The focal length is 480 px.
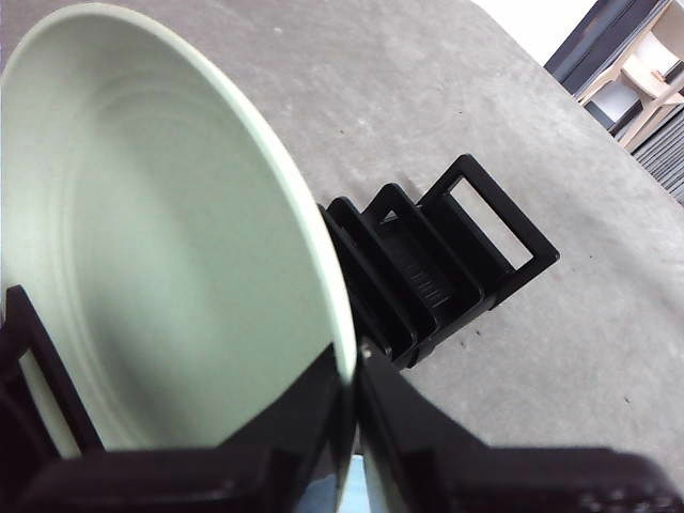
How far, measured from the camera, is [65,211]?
0.662 feet

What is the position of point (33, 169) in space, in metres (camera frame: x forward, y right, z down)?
(0.194, -0.126, -0.035)

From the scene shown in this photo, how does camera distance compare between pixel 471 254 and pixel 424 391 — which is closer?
pixel 424 391

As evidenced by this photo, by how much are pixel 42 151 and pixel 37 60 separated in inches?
1.58

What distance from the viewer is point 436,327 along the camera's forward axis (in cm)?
29.4

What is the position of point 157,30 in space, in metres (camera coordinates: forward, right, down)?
(0.125, -0.049, -0.058)

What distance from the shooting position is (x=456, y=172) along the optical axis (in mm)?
435

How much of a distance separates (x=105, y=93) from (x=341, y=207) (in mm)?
185

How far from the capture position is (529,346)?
43.9cm

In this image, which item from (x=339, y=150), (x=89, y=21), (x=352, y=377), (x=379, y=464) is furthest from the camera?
(x=339, y=150)

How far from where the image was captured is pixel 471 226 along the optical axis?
1.430 ft

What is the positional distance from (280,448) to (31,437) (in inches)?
8.06

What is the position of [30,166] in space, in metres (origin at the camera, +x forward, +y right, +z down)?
(0.194, -0.127, -0.036)

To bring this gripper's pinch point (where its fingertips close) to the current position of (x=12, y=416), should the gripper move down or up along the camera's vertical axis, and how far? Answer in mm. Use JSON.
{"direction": "down", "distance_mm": 47}

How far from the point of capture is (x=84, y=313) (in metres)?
0.212

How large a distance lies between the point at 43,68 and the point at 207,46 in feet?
1.180

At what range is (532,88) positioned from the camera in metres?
0.819

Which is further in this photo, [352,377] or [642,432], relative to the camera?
[642,432]

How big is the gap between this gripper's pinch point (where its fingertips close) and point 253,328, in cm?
4.1

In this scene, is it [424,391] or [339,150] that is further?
[339,150]

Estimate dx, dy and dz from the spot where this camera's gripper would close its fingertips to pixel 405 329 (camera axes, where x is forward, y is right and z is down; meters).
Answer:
(0.151, 0.032, 0.016)

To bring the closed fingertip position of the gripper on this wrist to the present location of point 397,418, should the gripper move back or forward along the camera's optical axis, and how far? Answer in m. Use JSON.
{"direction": "back", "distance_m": 0.045}

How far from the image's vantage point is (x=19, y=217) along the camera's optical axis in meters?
0.205

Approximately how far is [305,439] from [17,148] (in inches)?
7.00

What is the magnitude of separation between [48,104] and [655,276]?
68.3 centimetres

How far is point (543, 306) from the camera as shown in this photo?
0.484 m

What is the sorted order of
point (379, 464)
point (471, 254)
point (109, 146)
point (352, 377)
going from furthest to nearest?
1. point (471, 254)
2. point (109, 146)
3. point (352, 377)
4. point (379, 464)
